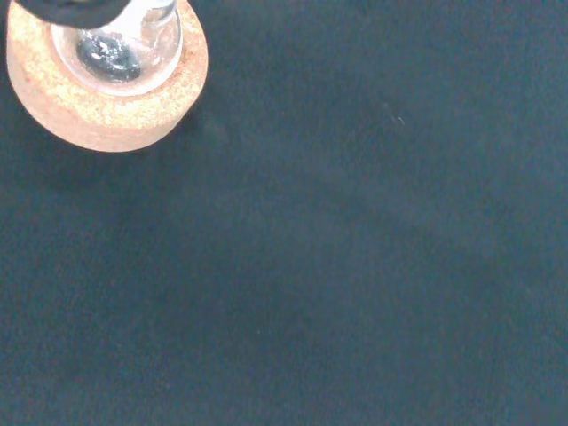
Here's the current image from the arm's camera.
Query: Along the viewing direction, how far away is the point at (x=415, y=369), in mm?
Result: Its depth is about 296 mm.
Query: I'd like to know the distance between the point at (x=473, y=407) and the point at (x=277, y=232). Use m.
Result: 0.15 m
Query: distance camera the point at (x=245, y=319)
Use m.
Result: Close to 0.26 m.
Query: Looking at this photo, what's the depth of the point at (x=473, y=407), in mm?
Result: Depth: 310 mm.
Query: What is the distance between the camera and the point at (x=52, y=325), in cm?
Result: That's 22 cm.
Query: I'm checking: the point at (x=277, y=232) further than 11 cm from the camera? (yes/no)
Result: Yes
